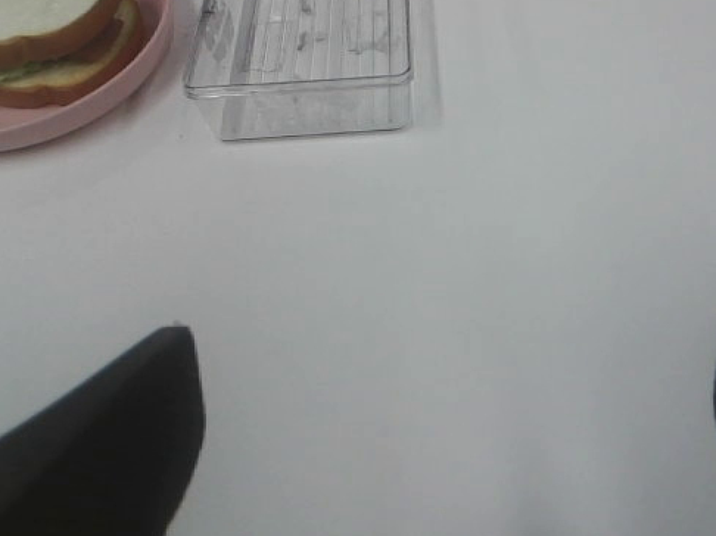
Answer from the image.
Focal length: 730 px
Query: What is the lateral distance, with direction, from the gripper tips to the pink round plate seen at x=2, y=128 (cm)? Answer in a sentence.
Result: The side-to-side move that centers the gripper on the pink round plate seen at x=2, y=128 is 25.1 centimetres to the left.
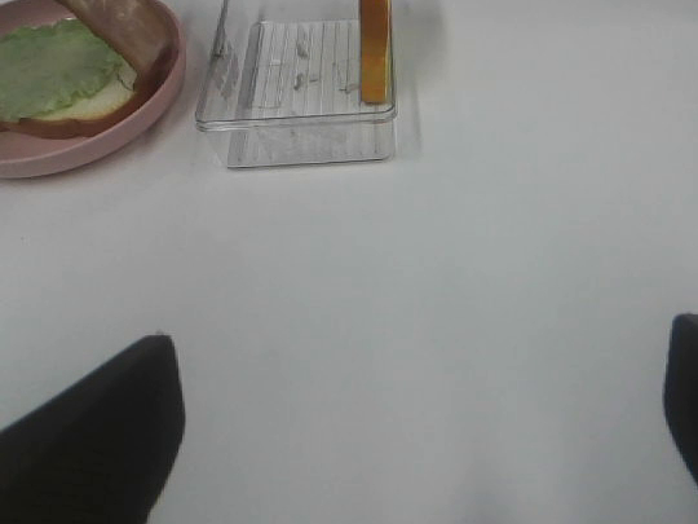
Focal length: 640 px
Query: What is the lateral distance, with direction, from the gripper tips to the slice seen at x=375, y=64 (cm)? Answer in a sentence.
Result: The side-to-side move that centers the gripper on the slice seen at x=375, y=64 is 2.0 centimetres to the left.
